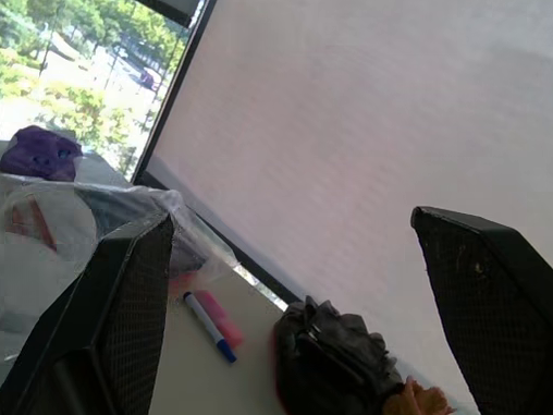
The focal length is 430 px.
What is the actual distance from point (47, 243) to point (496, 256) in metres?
0.458

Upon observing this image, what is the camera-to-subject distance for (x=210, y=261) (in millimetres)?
617

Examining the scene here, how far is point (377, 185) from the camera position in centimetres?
76.2

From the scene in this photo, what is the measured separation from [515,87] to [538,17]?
0.318 ft

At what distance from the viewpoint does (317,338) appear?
0.535 m

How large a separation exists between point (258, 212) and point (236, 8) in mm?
415

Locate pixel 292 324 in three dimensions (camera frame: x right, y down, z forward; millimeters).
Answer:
(20, 156, 578)

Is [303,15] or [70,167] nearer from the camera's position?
[70,167]

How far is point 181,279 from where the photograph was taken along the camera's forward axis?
57.9cm

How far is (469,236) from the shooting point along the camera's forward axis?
8.3cm

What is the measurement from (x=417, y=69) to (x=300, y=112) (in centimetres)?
21.6

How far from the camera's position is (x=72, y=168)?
0.625 metres

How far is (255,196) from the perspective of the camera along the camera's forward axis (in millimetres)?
883

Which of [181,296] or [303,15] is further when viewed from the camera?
[303,15]

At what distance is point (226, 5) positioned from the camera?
0.862m

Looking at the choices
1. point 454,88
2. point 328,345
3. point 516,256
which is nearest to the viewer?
point 516,256

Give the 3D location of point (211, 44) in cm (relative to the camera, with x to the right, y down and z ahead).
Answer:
(-13.6, -34.2, 88.6)

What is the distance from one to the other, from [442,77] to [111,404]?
73.2cm

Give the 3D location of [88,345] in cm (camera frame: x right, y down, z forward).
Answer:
(-2.7, 2.0, 5.8)

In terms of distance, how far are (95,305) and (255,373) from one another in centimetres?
52.1

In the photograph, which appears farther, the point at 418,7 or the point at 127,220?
the point at 418,7

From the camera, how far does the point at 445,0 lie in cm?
68.4

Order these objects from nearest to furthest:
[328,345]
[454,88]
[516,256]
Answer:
[516,256] → [328,345] → [454,88]
